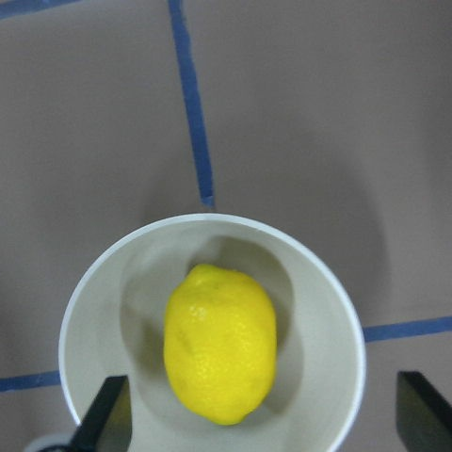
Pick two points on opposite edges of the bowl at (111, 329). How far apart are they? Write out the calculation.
Physical size ≈ 14.3 cm
Edge pixels: (60, 332), (362, 332)
Size in the image = 362 − 60 = 302 px
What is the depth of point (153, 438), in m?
0.25
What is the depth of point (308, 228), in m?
0.26
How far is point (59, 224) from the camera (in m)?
0.28
